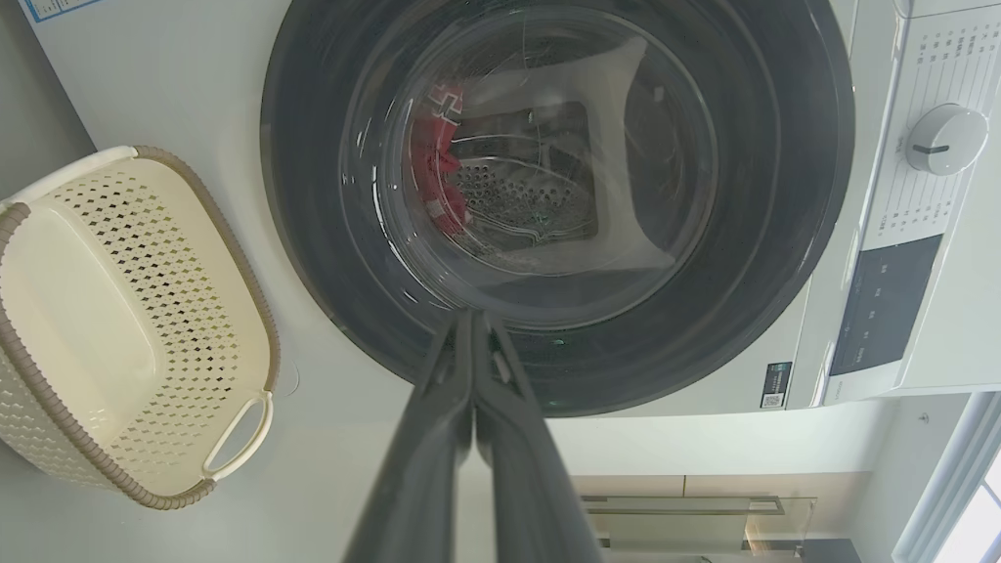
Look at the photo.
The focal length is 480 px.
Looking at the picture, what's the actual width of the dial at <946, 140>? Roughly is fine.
about 2 inches

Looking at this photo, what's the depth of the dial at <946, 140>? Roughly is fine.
about 13 inches

